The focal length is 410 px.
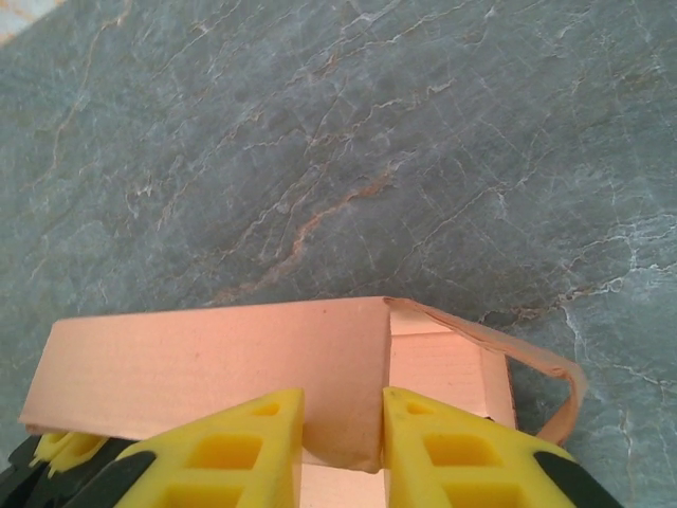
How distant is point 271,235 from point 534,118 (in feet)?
0.57

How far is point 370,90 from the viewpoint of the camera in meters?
0.25

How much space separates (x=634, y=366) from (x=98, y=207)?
424 millimetres

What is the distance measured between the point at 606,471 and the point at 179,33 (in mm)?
404

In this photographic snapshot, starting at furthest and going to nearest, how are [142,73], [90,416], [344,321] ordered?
[142,73]
[90,416]
[344,321]

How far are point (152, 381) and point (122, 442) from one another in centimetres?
6.0

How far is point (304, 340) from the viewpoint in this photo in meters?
0.10

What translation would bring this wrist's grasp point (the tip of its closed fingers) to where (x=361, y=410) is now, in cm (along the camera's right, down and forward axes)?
(0.4, -0.1, -0.4)

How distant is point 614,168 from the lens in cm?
18.7

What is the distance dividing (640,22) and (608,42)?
1.3cm

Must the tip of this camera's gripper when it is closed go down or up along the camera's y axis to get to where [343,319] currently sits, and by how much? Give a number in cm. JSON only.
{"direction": "up", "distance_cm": 1.9}

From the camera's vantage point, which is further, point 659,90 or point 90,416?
point 659,90

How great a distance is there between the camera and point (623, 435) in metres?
0.18

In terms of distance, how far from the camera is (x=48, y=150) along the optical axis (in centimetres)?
43.6

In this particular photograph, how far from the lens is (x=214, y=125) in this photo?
313 millimetres

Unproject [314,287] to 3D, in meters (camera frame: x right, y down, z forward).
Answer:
(-0.018, 0.024, 0.265)

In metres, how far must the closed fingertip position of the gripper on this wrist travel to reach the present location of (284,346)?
0.02

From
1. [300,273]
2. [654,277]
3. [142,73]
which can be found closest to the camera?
[654,277]

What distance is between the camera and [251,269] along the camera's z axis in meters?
0.29

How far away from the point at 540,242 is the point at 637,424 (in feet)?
0.29

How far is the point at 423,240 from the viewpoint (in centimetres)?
23.0

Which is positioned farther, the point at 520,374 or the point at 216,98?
the point at 216,98

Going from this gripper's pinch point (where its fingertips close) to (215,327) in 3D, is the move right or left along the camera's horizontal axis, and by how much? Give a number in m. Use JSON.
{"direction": "left", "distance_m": 0.038}

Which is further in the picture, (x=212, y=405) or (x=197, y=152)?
(x=197, y=152)

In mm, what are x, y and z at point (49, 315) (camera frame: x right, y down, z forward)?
(-307, 68, 429)

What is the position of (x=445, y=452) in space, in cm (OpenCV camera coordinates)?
(1.8, 3.6, 7.3)

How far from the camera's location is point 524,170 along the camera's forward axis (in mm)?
205
